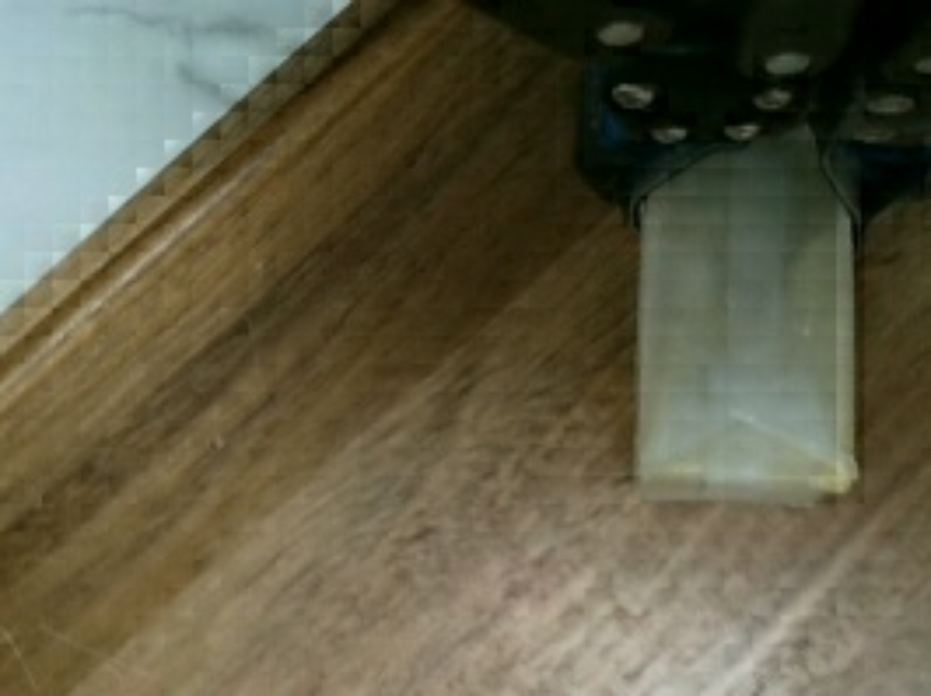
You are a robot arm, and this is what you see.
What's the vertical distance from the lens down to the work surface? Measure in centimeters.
Approximately 19.3 cm.
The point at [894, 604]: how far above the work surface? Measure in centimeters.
Approximately 0.0 cm.
